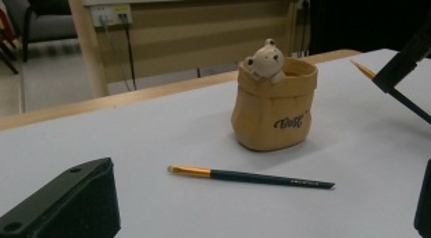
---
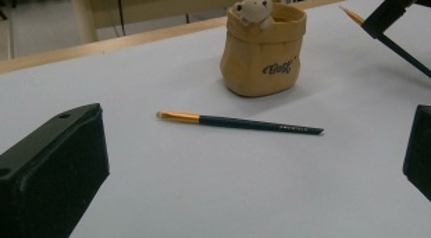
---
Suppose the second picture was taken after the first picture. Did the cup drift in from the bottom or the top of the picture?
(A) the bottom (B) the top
(A)
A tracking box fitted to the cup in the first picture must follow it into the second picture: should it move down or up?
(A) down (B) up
(B)
